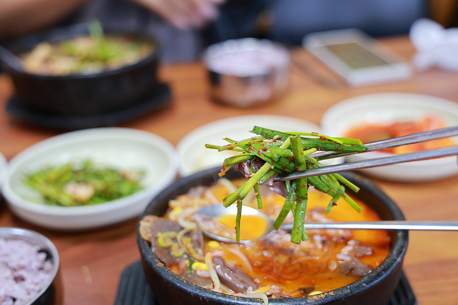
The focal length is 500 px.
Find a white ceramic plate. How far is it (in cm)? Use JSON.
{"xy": [230, 131], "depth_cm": 47.3}
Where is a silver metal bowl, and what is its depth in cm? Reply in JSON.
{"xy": [247, 70], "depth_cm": 56.8}
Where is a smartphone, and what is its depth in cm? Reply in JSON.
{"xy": [357, 57], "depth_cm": 64.7}
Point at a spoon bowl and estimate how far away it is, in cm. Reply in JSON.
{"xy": [232, 211], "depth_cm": 33.6}
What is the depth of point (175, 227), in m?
0.31
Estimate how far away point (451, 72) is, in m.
0.62
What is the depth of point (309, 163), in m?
0.27
